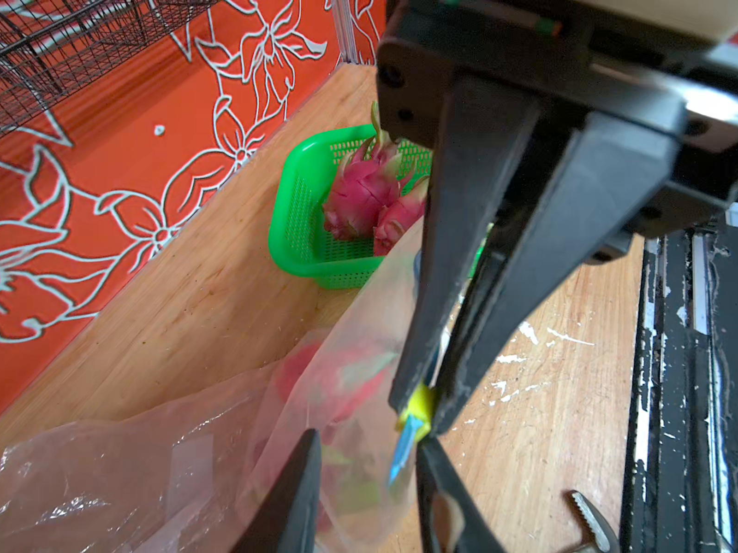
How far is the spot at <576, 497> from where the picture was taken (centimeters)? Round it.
29 cm
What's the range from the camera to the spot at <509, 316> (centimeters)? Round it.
8 cm
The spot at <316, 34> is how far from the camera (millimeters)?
772 mm
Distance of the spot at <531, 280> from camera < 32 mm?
no
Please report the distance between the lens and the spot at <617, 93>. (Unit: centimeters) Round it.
7 cm
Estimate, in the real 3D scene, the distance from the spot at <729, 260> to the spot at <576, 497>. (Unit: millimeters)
354 mm
